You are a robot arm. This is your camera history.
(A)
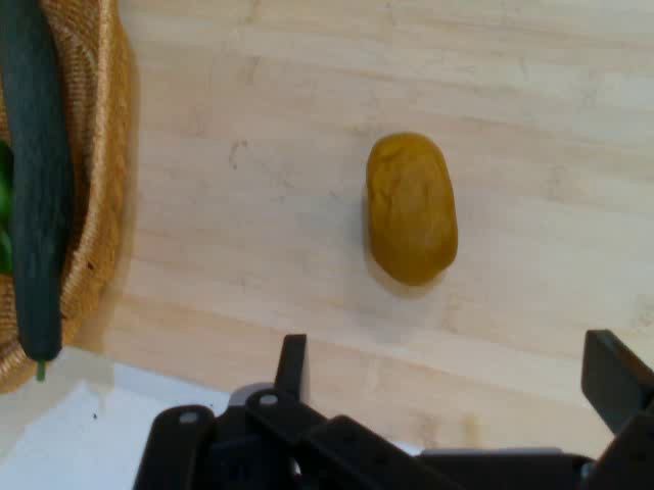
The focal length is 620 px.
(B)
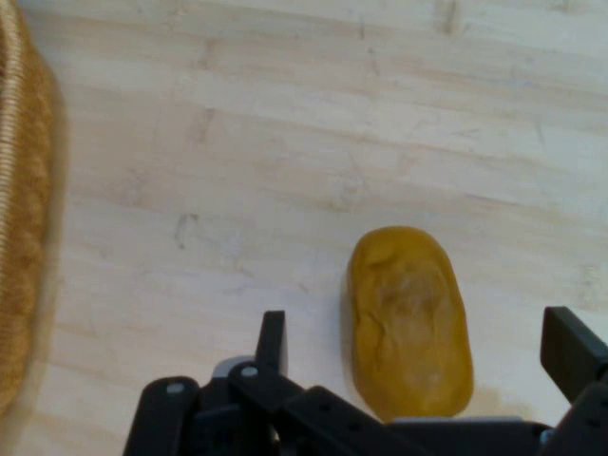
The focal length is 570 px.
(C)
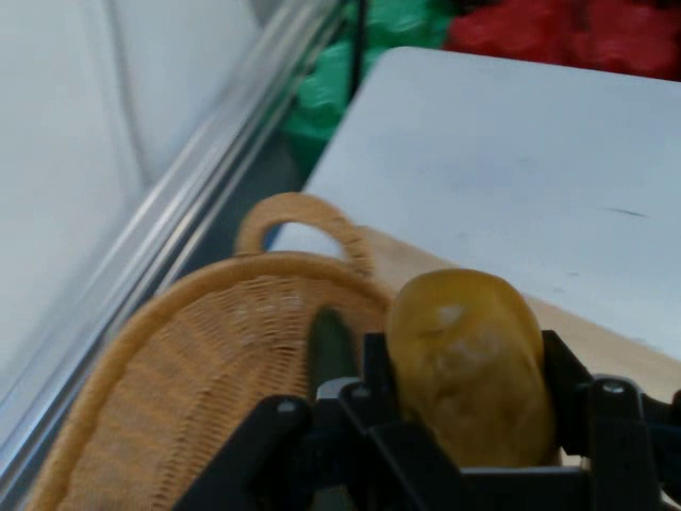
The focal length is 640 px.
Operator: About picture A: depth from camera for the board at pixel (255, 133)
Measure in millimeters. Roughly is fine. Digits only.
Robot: 458
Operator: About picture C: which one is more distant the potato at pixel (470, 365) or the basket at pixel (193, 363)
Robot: basket
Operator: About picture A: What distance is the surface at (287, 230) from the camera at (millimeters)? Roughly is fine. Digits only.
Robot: 432
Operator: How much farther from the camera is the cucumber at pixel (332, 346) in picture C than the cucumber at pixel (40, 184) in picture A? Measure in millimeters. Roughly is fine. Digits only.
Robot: 86
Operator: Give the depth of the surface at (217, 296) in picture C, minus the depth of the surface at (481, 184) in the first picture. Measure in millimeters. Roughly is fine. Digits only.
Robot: 98
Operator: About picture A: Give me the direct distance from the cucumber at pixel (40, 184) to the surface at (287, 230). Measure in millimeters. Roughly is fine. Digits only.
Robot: 159
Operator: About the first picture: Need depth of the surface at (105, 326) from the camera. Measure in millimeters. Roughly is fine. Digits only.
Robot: 438
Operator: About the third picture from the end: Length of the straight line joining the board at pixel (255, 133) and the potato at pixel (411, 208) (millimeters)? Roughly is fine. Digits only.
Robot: 159
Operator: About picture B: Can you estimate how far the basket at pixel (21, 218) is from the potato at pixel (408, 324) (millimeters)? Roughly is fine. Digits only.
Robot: 212
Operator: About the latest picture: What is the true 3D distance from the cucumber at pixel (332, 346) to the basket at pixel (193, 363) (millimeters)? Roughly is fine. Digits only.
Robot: 119
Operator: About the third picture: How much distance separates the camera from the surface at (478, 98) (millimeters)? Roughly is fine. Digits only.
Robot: 675
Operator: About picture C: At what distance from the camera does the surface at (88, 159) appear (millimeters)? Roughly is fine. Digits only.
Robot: 642
